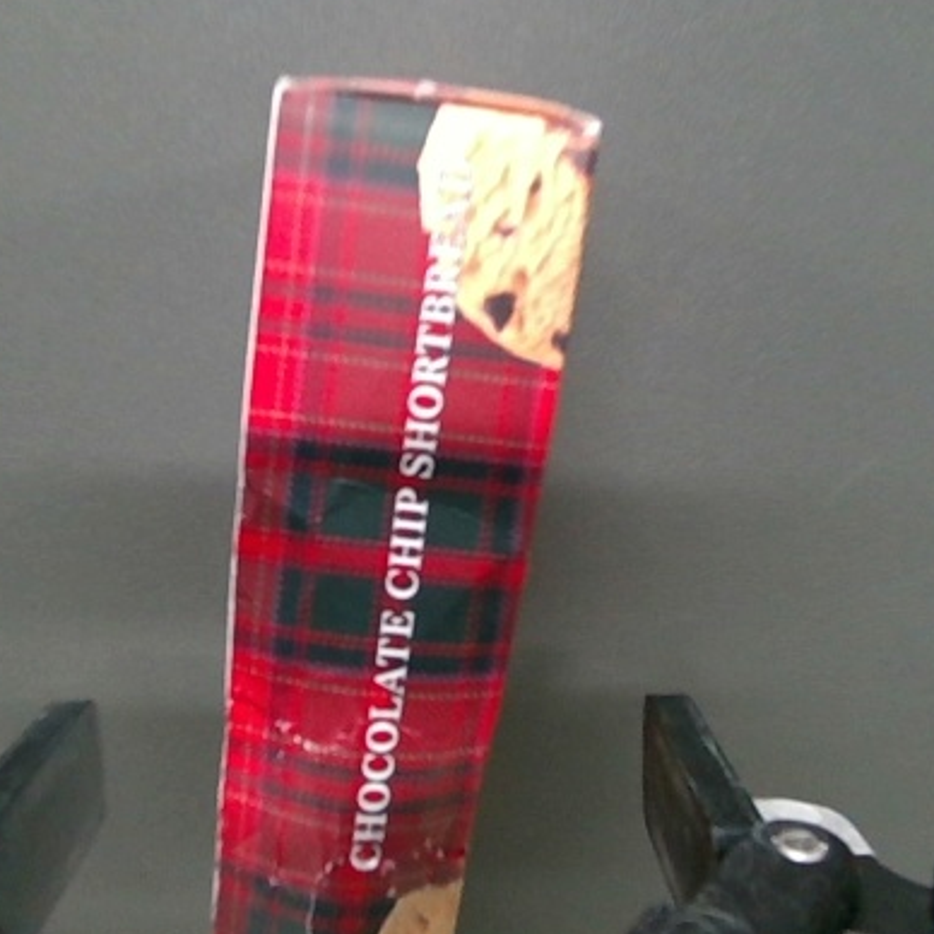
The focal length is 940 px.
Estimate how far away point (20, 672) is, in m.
0.219
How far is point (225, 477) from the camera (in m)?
0.213
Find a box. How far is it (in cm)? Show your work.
Location: (388, 535)
Edge pixels: (235, 514), (530, 545)
Size in pixels = √((530 - 235)² + (545 - 514)²) = 297 px
Real size ≈ 4.7 cm
Depth = focal length · real size / size in pixels = 940 · 4.7 / 297 = 14.9 cm
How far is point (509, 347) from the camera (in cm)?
13.6
